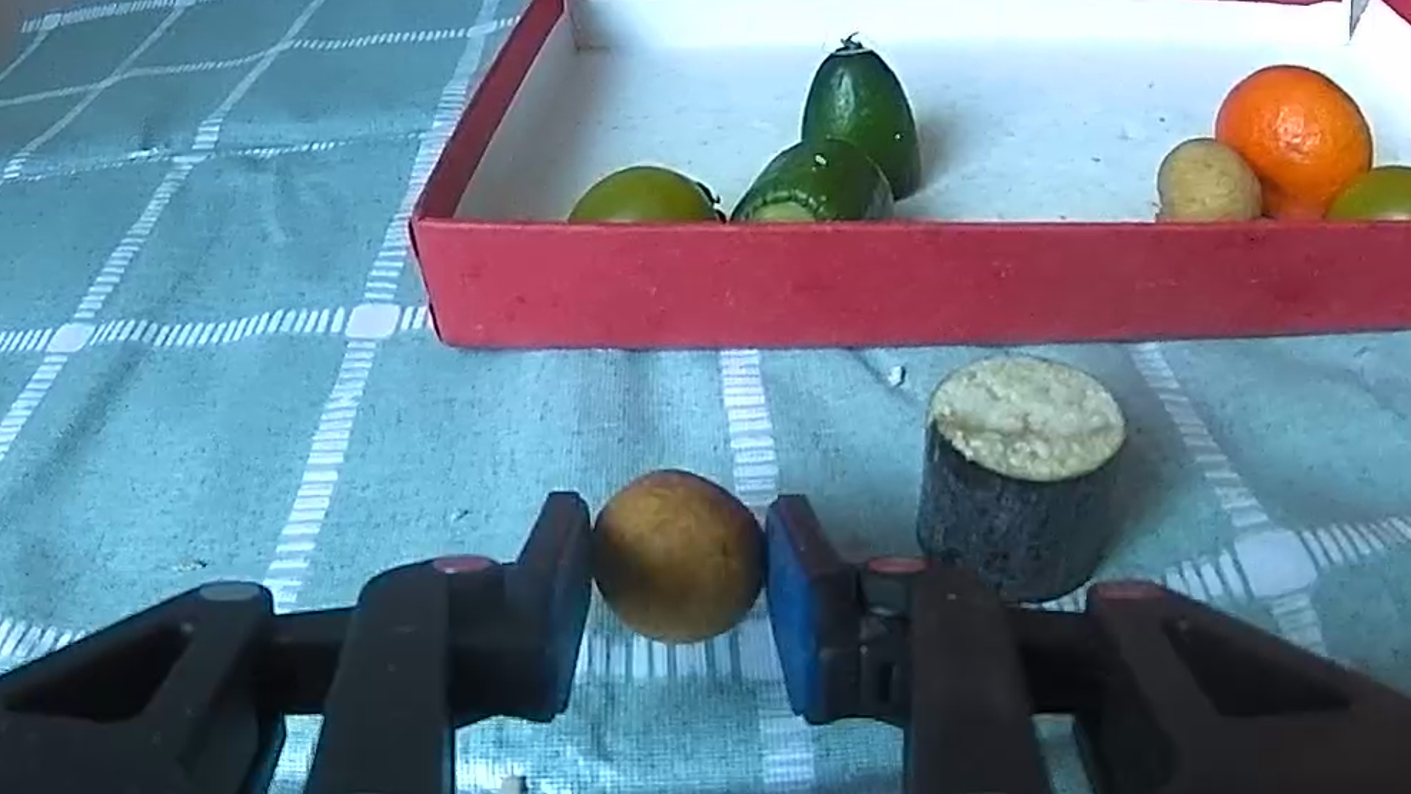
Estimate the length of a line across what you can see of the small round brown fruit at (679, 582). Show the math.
Actual size ≈ 2.5 cm
Endpoints: (679, 469), (679, 645)
Size in the image = 645 − 469 = 176 px
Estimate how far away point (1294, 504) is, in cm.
17.5
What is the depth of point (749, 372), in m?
0.23
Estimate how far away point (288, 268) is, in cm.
27.8
